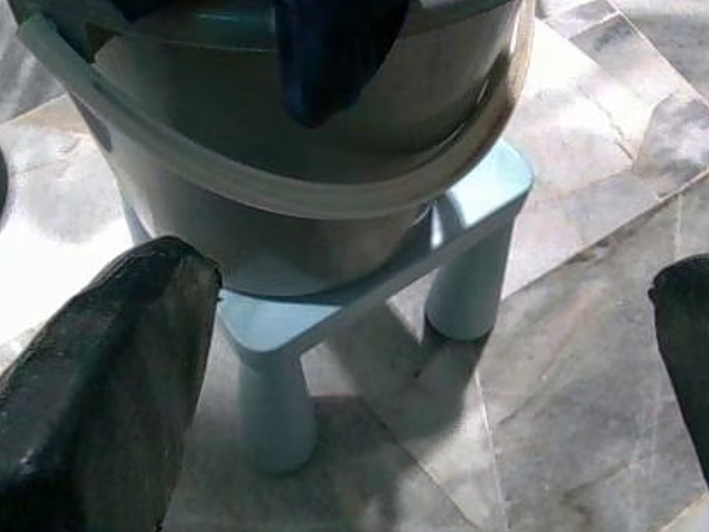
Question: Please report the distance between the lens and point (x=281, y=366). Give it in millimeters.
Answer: 523 millimeters.

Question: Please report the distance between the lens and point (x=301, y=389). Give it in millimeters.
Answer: 596 millimeters.

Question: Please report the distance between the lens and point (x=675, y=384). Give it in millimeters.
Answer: 99 millimeters.

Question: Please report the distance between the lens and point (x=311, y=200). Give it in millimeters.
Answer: 303 millimeters.

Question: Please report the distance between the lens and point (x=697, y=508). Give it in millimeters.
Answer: 716 millimeters.

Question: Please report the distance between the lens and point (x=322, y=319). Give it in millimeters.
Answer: 499 millimeters.

